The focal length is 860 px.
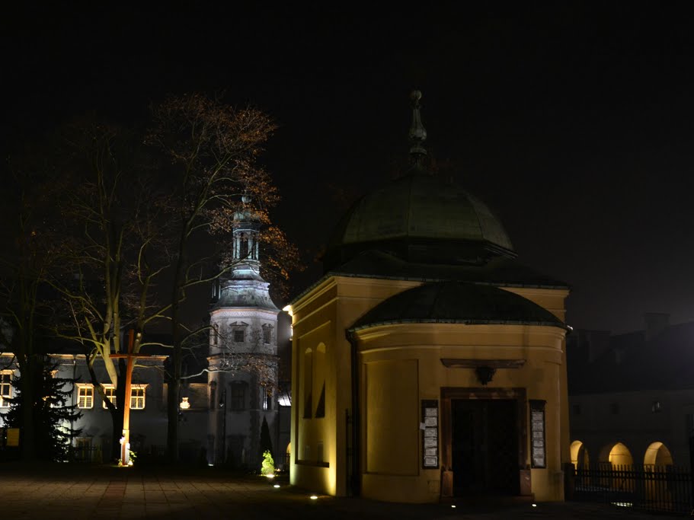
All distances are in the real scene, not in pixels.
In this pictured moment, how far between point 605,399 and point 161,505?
40.2 metres

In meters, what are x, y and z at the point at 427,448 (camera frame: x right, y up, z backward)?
(1.93, -4.52, -20.64)

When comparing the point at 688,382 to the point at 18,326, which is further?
the point at 688,382

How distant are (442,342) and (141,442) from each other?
162 ft

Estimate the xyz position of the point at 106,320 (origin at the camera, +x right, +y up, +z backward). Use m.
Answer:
(-9.38, -2.37, -33.70)

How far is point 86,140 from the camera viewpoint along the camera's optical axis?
106 ft

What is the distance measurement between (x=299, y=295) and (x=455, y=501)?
882 cm

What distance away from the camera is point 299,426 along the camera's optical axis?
26.8m

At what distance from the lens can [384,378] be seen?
2146cm

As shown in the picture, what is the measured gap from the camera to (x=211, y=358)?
70.7 metres

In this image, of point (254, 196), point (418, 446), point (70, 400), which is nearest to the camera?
point (418, 446)

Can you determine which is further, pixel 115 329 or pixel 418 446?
pixel 115 329

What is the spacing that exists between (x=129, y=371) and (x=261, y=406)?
43.7m

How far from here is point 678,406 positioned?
4674 cm

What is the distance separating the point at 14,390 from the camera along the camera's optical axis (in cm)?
6290

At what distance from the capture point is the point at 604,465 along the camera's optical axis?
5042cm

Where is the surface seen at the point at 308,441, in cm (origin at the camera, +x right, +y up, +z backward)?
(-112, -537, -2548)

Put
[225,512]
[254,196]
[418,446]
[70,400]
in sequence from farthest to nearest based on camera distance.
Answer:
1. [70,400]
2. [254,196]
3. [418,446]
4. [225,512]

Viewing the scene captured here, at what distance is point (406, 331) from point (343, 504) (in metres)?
4.34

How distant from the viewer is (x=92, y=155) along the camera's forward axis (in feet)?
107

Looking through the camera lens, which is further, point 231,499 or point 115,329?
point 115,329

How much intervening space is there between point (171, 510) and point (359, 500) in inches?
226

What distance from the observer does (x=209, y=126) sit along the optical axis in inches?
1281
